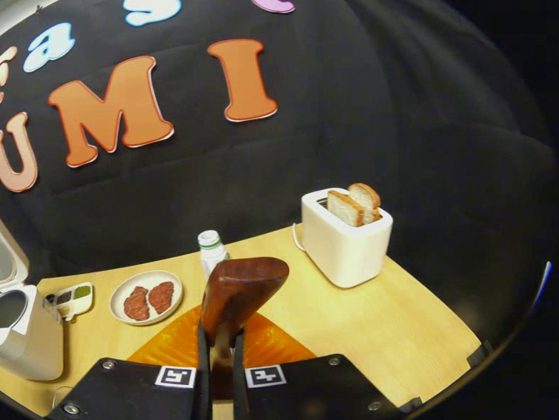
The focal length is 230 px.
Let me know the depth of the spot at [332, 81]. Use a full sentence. Looking through the camera, the spot at [332, 81] is about 0.628 meters away.
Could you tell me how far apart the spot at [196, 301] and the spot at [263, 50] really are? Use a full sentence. The estimated distance from the spot at [263, 50] to the spot at [196, 301] is 0.797 meters.
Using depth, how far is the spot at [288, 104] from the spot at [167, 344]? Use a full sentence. A straight line from the spot at [288, 104] to the spot at [167, 344] would be 0.698 meters long.
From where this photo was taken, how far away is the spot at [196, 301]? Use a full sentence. From the viewpoint of this photo, the spot at [196, 301] is 0.471 meters away.
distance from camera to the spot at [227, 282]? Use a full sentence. The distance from the camera to the spot at [227, 282] is 0.076 meters.
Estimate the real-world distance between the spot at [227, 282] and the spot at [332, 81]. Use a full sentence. The estimated distance from the spot at [332, 81] to the spot at [227, 282] is 0.771 meters.
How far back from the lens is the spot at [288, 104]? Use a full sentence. The distance between the lens and the spot at [288, 104] is 0.624 meters.
